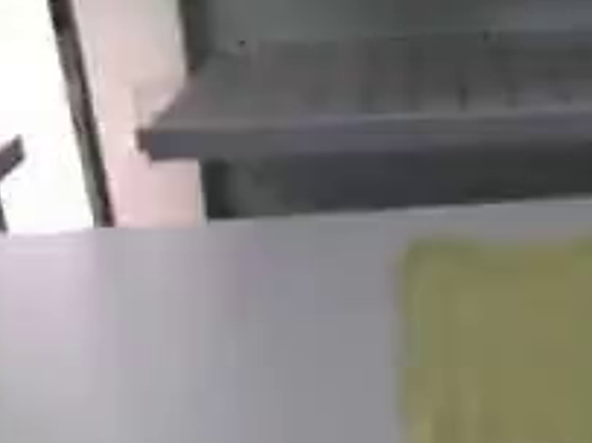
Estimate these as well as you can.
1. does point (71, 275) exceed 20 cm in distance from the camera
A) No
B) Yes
B
